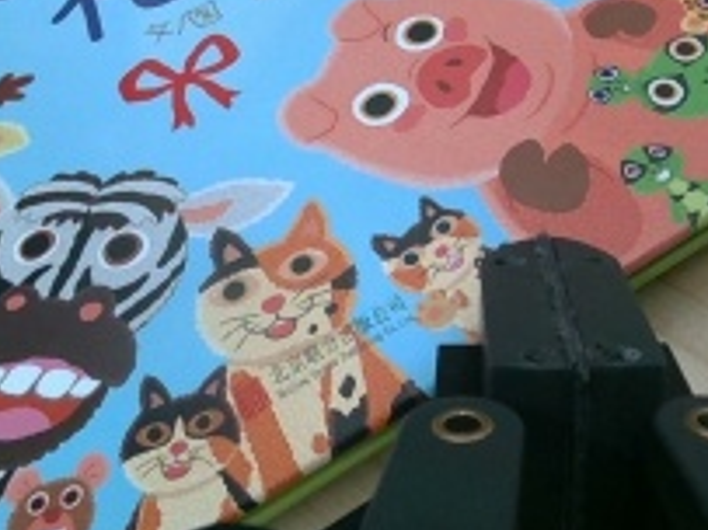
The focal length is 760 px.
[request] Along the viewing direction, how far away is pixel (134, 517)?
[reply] 9 centimetres.
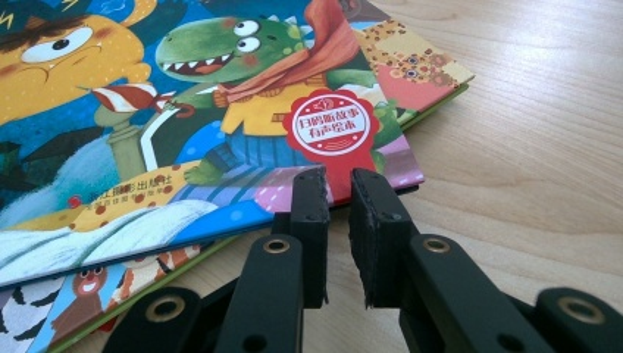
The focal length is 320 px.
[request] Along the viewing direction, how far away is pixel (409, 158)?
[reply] 10 centimetres.
